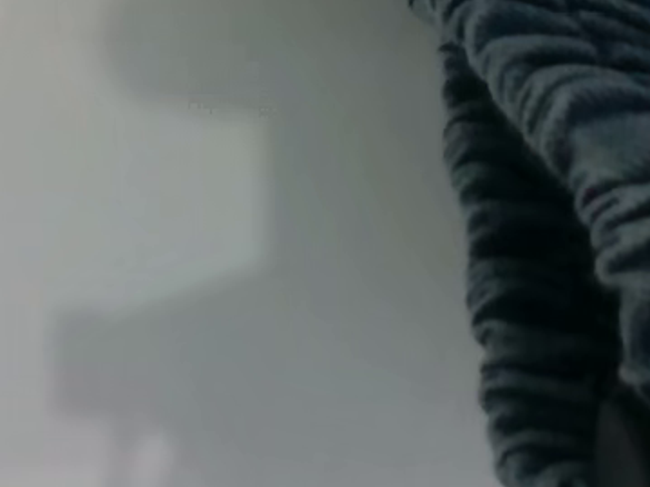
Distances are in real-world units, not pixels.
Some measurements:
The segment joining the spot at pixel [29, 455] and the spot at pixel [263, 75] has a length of 10cm.
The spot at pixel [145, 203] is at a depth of 25cm.
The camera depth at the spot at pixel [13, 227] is 25cm.
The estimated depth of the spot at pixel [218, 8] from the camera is 25cm.
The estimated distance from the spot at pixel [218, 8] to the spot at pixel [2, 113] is 5cm.
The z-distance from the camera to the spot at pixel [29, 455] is 26cm.
